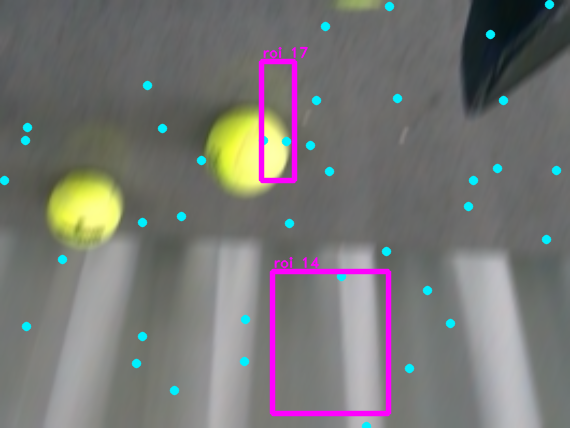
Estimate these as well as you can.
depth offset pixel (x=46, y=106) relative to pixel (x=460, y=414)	-10.5 centimeters.
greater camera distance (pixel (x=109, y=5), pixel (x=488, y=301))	Pixel (x=488, y=301).
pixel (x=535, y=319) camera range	70.9 centimeters.
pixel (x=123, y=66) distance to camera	47.5 centimeters.
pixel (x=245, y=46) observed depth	45.2 centimeters.
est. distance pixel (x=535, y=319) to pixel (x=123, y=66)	53.2 centimeters.
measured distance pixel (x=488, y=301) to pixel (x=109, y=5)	50.1 centimeters.
